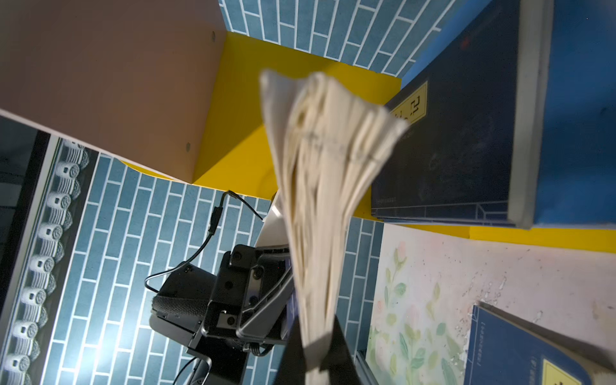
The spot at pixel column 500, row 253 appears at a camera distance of twenty-eight centimetres.
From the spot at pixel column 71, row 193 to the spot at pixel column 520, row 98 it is eighty-nine centimetres.
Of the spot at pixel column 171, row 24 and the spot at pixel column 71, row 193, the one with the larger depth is the spot at pixel column 71, row 193.
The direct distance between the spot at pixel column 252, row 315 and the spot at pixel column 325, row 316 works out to nine centimetres.
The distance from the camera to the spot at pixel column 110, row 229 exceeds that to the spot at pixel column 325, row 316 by fifty-one centimetres.
